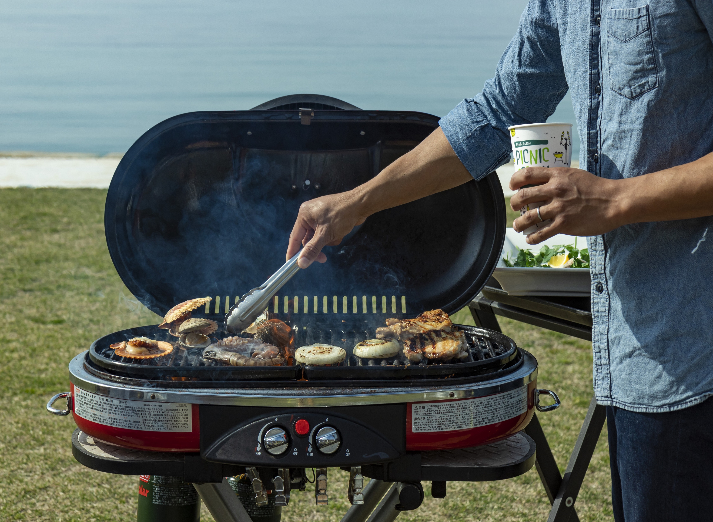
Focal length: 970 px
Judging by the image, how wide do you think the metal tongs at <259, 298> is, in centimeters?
3.7 centimeters.

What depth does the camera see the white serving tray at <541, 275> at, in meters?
1.590 meters.

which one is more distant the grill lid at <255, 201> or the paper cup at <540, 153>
The grill lid.

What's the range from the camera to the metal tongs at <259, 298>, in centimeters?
152.3 centimeters.

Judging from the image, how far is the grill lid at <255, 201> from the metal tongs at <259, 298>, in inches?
9.0 inches.

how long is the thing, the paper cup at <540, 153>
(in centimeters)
14.8 centimeters.

